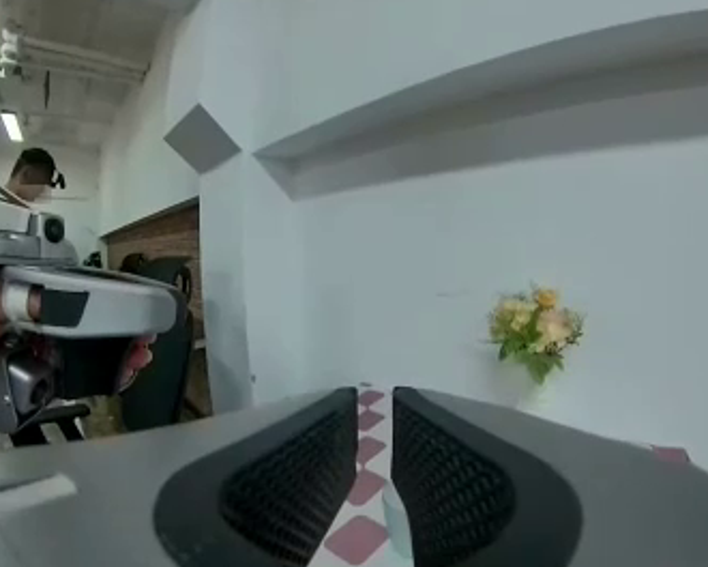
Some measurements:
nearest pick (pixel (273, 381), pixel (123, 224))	Pixel (273, 381)
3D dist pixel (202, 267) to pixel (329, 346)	64 centimetres
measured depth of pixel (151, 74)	228 centimetres
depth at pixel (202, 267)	129 centimetres
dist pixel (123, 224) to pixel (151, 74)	152 centimetres
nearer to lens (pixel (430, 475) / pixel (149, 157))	Pixel (430, 475)
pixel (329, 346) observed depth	108 centimetres
